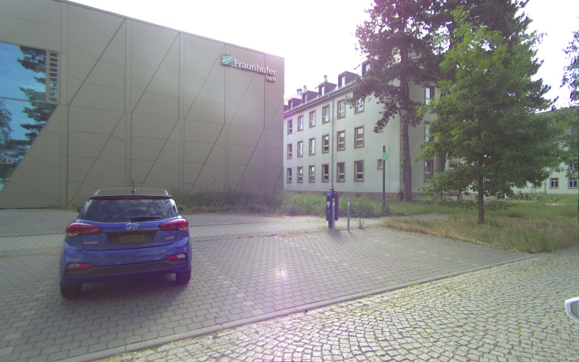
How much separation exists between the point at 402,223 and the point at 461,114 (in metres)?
4.36

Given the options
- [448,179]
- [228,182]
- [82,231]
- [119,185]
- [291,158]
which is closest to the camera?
[82,231]

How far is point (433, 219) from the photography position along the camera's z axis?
1112 centimetres

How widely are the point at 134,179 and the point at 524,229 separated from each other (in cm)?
1718

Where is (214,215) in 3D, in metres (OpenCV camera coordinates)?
(-3.26, 1.32, 12.57)

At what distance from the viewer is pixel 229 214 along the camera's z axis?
13.1m

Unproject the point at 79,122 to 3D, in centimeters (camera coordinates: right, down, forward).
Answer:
(-1068, -297, 1497)

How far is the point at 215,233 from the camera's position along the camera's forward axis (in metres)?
8.85

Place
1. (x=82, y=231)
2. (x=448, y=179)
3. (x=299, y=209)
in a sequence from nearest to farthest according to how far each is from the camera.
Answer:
(x=82, y=231)
(x=448, y=179)
(x=299, y=209)

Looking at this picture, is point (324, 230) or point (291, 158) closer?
point (324, 230)

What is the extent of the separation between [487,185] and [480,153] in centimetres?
116

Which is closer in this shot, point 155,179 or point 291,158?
point 155,179

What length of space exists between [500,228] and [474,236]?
0.75m

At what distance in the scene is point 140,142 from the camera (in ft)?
53.7

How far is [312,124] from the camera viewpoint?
127ft

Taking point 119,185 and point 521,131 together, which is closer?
point 521,131

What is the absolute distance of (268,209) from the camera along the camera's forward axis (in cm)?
1466

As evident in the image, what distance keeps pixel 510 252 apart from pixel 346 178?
83.5 feet

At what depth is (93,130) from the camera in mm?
15262

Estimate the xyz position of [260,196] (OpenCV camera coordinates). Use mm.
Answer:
(-1669, 692, 16022)

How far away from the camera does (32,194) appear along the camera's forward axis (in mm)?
14011

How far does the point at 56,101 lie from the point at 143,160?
4657 millimetres

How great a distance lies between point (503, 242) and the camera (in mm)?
8331
